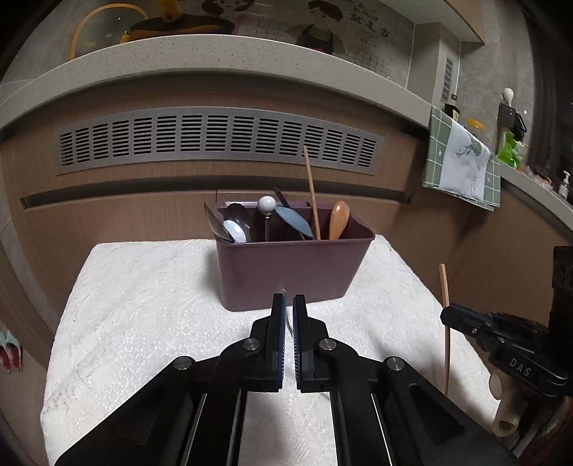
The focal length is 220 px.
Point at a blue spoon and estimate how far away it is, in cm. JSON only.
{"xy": [289, 215], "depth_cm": 24.0}
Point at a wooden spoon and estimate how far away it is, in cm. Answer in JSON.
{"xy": [341, 211], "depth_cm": 28.6}
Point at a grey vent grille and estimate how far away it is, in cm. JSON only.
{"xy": [178, 133], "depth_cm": 25.1}
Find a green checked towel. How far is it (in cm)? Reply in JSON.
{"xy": [460, 154], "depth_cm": 39.0}
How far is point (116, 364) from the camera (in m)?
0.150
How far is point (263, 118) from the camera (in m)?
0.278
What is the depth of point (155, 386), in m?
0.052
